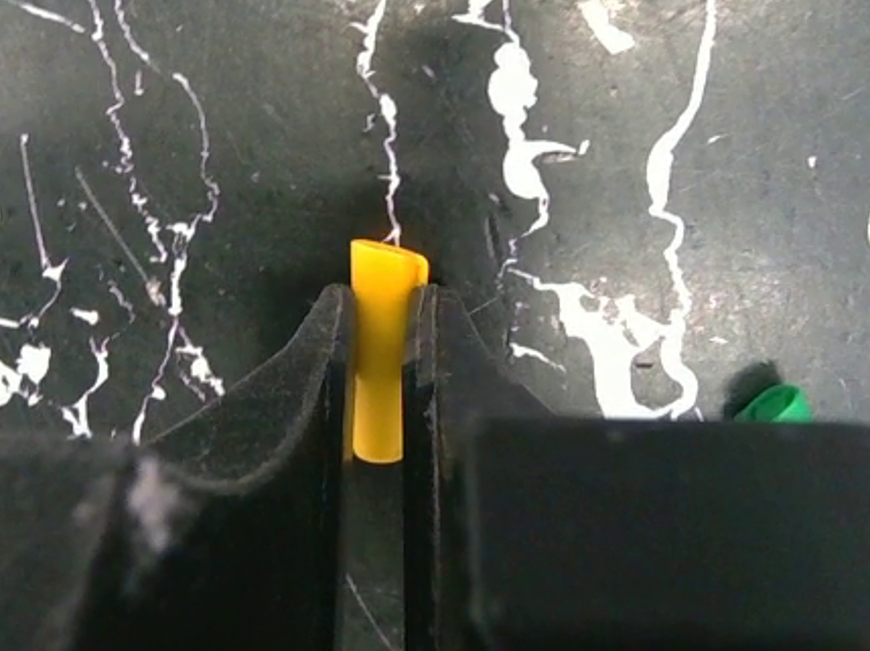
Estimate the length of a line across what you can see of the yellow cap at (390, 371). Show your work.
True size: about 4.1 cm
Endpoints: (390, 246), (390, 461)
Size in the image = 461 - 246 = 215 px
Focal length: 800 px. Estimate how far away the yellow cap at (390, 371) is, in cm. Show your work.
Depth = focal length * true size / size in the image = 800 * 4.1 / 215 = 15.3 cm
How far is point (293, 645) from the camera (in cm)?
6.8
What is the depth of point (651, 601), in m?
0.031
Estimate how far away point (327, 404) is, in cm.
9.0
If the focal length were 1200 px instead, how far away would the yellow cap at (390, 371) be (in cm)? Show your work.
Depth = focal length * true size / size in the image = 1200 * 4.1 / 215 = 22.9 cm
